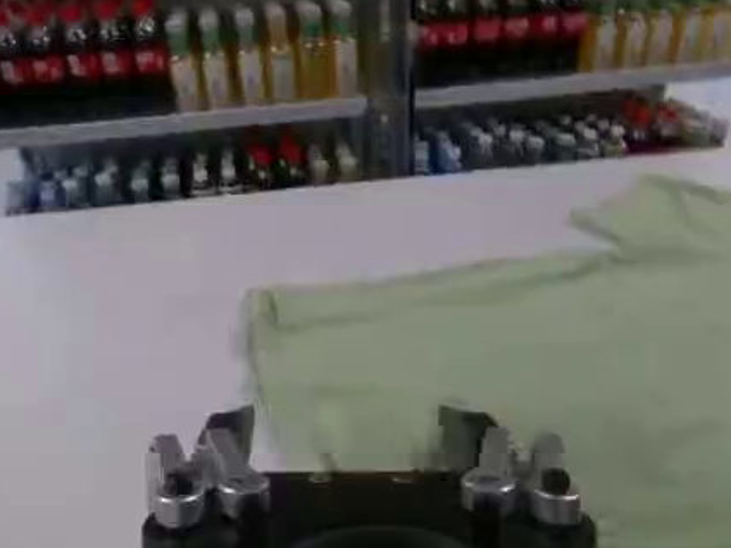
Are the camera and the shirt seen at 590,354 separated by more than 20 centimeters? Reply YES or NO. YES.
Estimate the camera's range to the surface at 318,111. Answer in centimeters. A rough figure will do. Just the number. 130
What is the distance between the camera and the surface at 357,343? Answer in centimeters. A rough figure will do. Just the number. 40
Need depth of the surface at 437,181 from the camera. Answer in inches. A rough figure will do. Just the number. 27
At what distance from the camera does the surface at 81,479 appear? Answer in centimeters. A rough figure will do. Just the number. 30
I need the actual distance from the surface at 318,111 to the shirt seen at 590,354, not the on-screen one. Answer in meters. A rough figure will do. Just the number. 1.04
